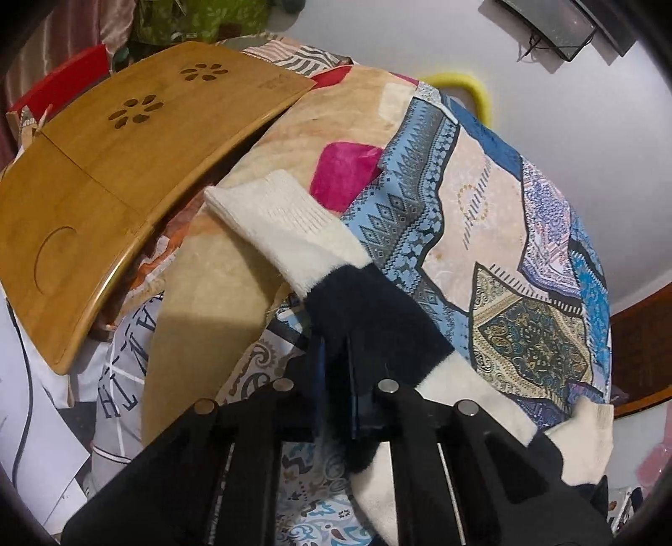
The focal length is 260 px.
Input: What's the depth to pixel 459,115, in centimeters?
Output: 38.0 cm.
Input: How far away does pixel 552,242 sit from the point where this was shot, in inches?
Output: 13.7 in.
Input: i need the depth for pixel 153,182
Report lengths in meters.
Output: 0.190 m.
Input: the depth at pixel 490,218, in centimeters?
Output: 31.4 cm.
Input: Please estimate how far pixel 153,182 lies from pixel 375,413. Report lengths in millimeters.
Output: 257 mm.
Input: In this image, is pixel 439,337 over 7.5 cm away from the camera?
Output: Yes.
